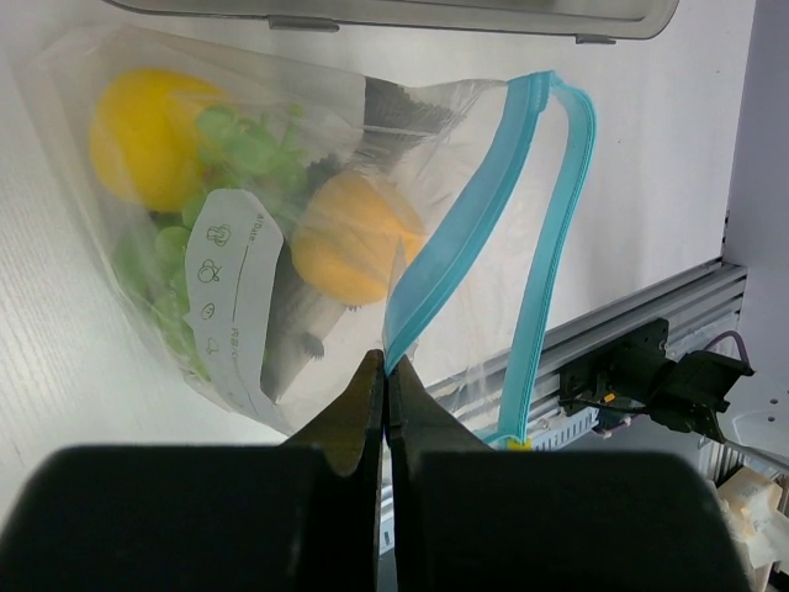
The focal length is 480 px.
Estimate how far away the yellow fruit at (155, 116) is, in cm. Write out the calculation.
True span: about 7.9 cm
Edge pixels: (134, 201), (167, 69)
Span in pixels = sqrt((167 - 134)^2 + (201 - 69)^2) = 136 px
Depth = focal length * true span / span in pixels = 480 * 7.9 / 136 = 27.9 cm
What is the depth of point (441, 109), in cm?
38.7
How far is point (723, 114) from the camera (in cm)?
59.6
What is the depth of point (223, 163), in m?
0.269
